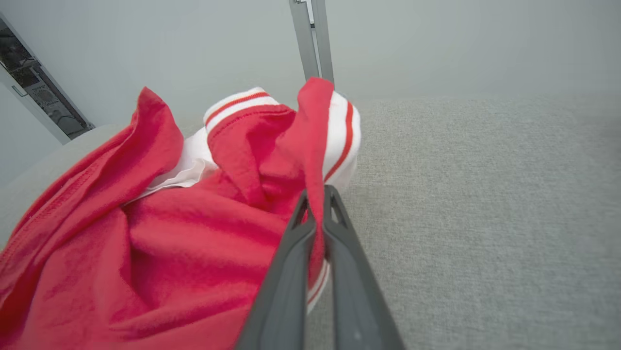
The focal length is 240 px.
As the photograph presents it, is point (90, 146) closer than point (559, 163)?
No

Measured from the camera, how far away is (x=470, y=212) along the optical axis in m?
0.170

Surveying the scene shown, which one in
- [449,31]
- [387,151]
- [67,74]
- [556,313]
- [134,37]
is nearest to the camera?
[556,313]

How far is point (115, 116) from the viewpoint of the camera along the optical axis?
0.908 metres

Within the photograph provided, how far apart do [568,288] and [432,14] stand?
0.541 metres

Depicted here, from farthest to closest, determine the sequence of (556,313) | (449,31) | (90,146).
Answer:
(449,31) → (90,146) → (556,313)

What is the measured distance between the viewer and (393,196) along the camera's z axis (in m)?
0.193

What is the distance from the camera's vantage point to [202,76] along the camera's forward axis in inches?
27.81

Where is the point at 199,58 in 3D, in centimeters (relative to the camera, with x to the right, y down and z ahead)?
(-31.3, -32.6, 67.0)

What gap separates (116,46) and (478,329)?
1.006 metres

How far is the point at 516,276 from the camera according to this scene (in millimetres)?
135

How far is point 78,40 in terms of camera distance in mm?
713

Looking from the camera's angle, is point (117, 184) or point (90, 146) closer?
point (117, 184)

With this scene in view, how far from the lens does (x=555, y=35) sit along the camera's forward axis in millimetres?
451

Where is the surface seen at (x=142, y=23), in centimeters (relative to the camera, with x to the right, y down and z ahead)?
(-45.9, -41.2, 63.6)

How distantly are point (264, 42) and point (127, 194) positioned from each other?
1.807 ft

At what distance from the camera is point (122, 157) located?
0.183 metres

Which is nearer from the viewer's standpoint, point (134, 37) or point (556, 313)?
point (556, 313)

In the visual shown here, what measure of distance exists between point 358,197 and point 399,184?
3.7 cm

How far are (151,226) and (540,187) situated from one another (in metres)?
0.283

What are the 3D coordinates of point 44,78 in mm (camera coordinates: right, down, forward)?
(-998, -361, 844)

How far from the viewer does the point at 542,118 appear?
24.2cm

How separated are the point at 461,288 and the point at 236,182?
0.488 feet
